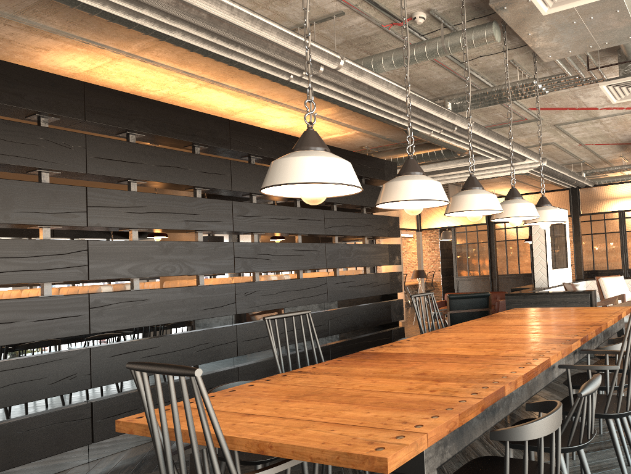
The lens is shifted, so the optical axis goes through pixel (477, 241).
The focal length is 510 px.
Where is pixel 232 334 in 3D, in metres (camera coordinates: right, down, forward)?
(-2.26, 0.84, 4.71)

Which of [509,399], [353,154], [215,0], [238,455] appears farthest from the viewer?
[353,154]

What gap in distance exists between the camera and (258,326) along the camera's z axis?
4.98 meters

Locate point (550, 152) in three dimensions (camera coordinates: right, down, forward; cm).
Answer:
(126, -155, 893)

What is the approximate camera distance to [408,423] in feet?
5.07

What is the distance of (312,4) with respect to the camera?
3.53m

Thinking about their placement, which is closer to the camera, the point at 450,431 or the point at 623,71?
the point at 450,431

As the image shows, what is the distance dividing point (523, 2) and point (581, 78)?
5.32ft

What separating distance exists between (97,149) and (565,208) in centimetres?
851

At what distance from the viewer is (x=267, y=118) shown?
6.06 meters

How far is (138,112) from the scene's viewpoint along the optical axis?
408 centimetres

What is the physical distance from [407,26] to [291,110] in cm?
378

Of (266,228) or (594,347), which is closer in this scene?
(594,347)

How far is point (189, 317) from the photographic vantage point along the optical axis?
4.35 metres

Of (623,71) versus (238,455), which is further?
(623,71)

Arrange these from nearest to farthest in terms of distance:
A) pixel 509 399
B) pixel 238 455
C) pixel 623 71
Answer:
pixel 238 455
pixel 509 399
pixel 623 71

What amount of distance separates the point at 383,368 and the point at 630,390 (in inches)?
48.9

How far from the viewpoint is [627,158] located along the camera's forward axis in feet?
32.3

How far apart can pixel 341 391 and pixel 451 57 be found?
341 centimetres

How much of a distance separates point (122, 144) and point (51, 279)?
44.3 inches

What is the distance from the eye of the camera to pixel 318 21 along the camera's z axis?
3.77m

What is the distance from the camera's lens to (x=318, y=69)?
3.71 m

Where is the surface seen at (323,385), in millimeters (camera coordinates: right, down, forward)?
(-640, 593, 2125)
